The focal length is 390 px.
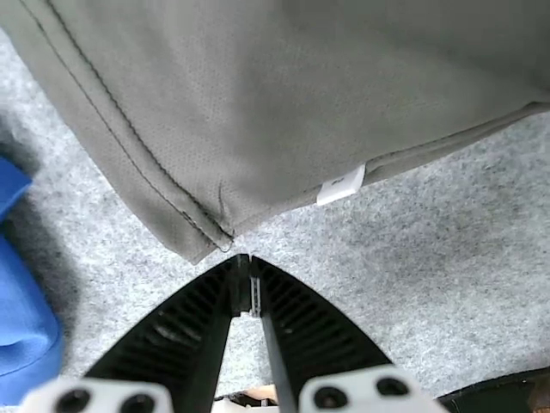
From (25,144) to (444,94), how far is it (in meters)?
0.153

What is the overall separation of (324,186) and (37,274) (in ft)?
0.446

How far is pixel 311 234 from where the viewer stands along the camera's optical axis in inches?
6.63

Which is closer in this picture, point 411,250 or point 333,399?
point 333,399

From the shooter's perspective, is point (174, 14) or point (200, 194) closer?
point (174, 14)

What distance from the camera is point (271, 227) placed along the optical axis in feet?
0.545

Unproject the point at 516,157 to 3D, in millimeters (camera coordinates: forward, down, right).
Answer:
(151, -17, 97)

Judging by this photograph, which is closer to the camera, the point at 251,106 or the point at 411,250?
the point at 251,106

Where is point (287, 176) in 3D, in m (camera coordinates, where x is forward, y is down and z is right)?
(0.151, -0.010, 0.009)

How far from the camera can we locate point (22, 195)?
6.20 inches

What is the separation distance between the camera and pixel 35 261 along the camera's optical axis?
0.176 metres

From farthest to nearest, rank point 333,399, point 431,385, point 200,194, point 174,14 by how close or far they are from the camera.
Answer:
point 431,385 → point 200,194 → point 174,14 → point 333,399

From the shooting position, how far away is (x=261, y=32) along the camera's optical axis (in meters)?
0.126

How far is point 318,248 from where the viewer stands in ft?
0.565

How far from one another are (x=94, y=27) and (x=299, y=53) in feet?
0.216

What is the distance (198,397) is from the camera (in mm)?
83

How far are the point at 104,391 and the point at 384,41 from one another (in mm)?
125

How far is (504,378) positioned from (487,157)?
0.470 ft

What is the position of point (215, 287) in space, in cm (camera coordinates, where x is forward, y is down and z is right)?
(11.5, 2.5, -1.4)

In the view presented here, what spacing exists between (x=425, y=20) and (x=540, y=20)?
0.038 metres

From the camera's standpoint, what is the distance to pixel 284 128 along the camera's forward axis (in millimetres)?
142

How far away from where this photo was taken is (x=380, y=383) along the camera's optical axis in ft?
0.254

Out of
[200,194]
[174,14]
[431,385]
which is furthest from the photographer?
[431,385]
